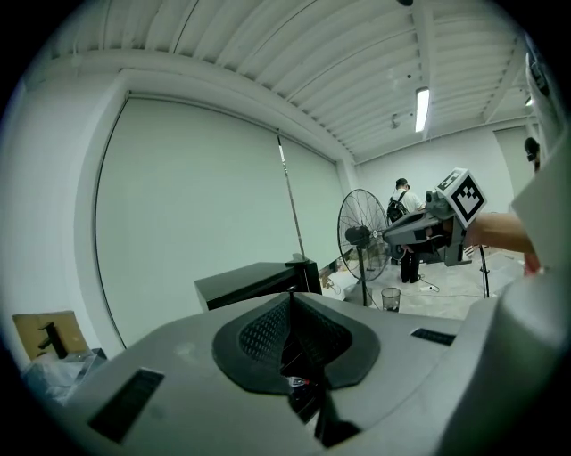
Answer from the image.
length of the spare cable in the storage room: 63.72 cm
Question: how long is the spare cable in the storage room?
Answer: the spare cable is 63.72 cm long.

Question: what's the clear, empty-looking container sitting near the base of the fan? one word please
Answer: glass

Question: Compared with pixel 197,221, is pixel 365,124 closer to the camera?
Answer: No

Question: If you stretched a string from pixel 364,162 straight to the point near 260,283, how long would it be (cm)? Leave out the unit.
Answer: 391.3

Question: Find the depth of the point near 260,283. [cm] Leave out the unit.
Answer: 40.1

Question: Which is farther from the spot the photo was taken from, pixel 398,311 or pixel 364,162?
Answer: pixel 364,162

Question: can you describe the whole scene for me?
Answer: it's a wide fisheye view of a white room with a ribbed ceiling and large pale panels along the wall. a dark gripper is in front over a light surface, with a black fan and a handheld device with a black and white marker on the right. a person with a backpack and a dark cap stands in the background.

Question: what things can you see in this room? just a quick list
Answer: fan, drinking glass, cardboard, people, ceiling light

